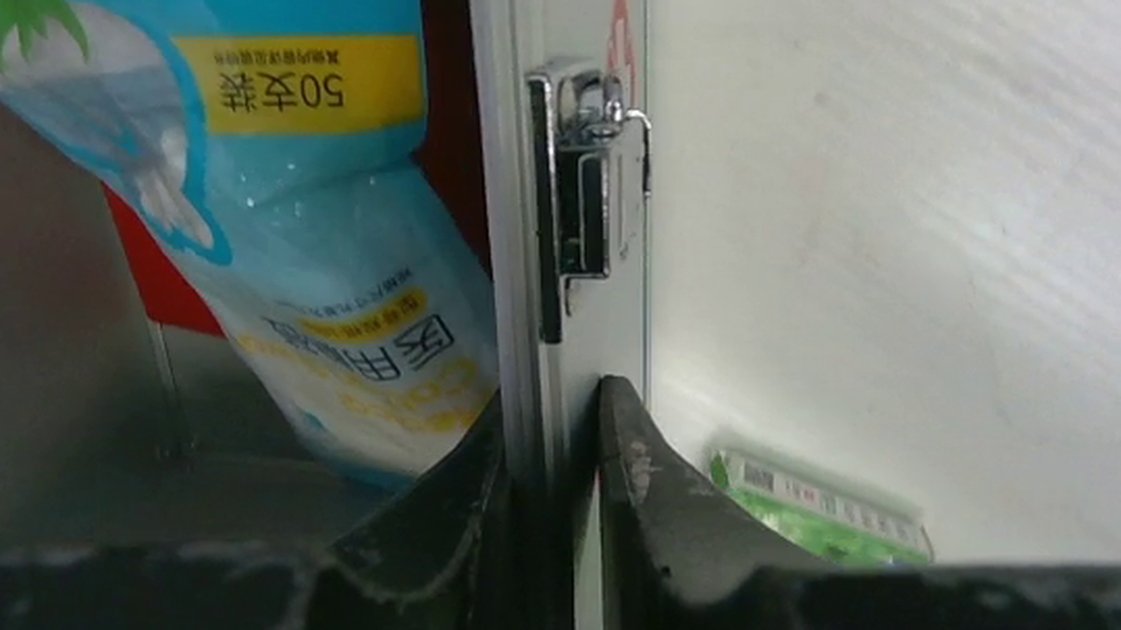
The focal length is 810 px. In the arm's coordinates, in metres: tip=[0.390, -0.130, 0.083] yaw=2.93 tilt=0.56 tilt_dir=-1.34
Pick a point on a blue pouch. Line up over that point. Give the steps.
Blue pouch: pixel (217, 50)
Going straight down, the gripper lands at: (632, 268)
Gap right in the image ≈ -0.062 m
Gap up in the image ≈ 0.059 m
Image right, in the arm's axes = (cos(yaw), sin(yaw)) = (cos(2.93), sin(2.93)) = (-0.978, 0.210)
Image up, in the arm's axes = (-sin(yaw), cos(yaw)) = (-0.210, -0.978)
Move = gap right * image right + gap up * image up = -0.062 * (-0.978, 0.210) + 0.059 * (-0.210, -0.978) = (0.048, -0.071) m
Goal = tip + move = (0.390, -0.130) + (0.048, -0.071) = (0.438, -0.201) m
Distance to move = sqrt(0.048^2 + (-0.071)^2) = 0.086 m
Already lined up (within 0.02 m)? 0.086 >= 0.02, so no
